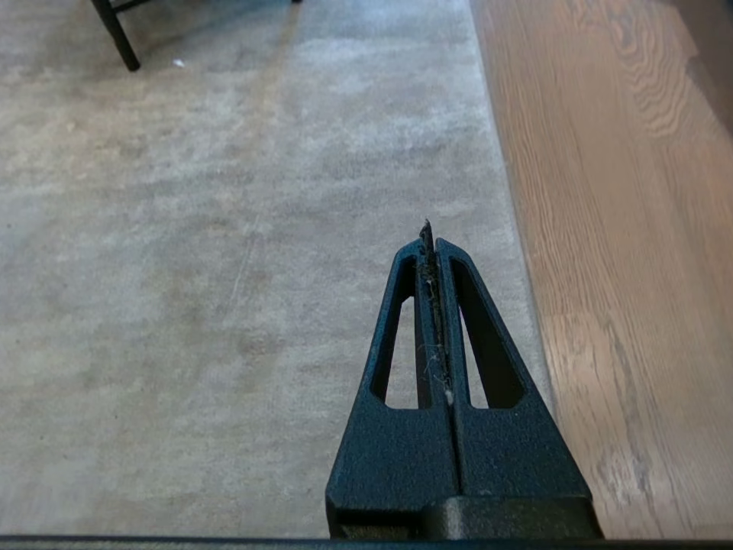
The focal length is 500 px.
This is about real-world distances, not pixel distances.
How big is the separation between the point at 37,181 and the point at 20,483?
22.13 inches

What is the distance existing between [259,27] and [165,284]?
63.7cm

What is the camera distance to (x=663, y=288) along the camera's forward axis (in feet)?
2.41

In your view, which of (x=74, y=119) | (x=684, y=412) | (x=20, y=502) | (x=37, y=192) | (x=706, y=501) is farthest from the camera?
(x=74, y=119)

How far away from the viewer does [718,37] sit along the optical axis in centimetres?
95.9

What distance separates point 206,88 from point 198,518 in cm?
81.3

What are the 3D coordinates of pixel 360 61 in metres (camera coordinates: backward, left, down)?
(-1.028, 0.015, -0.442)

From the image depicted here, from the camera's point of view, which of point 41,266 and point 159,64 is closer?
point 41,266

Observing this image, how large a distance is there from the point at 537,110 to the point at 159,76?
0.79m

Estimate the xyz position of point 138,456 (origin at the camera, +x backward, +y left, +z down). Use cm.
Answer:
(-71.4, 32.8, 26.1)

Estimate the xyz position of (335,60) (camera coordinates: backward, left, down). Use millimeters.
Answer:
(-1036, 66, -446)

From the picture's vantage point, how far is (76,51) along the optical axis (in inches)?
45.05

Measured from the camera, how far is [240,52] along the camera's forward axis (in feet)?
3.55

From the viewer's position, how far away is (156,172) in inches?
37.41

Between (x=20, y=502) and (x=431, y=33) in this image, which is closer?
(x=20, y=502)

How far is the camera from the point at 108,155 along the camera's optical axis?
3.232 ft

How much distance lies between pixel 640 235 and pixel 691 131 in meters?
0.26

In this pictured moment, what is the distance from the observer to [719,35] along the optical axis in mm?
961

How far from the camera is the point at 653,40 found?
0.97 m

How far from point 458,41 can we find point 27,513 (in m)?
1.10

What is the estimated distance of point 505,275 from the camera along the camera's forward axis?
2.520 feet

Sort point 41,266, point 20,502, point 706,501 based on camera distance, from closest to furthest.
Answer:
point 706,501 → point 20,502 → point 41,266

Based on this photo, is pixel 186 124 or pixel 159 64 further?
pixel 159 64
